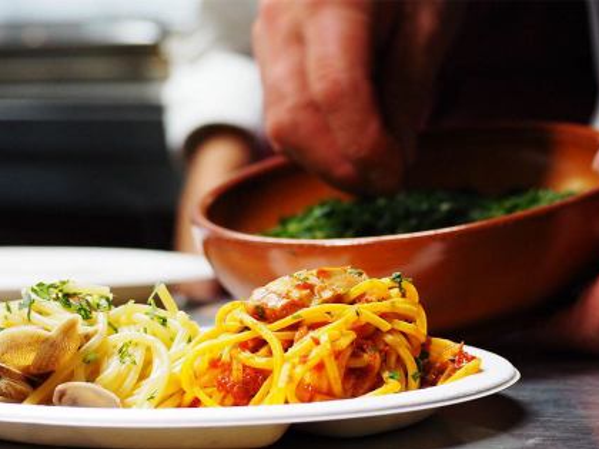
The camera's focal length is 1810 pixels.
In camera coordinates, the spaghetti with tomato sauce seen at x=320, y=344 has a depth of sixty-two centimetres.
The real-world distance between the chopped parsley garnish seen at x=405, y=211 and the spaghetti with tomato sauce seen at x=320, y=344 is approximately twenty centimetres.
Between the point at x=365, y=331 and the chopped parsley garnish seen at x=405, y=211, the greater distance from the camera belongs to the chopped parsley garnish seen at x=405, y=211.
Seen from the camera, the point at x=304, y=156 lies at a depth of eighty-six centimetres.
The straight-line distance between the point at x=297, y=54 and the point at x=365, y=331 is twenty-six centimetres.
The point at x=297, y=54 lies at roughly eighty-seven centimetres from the camera.
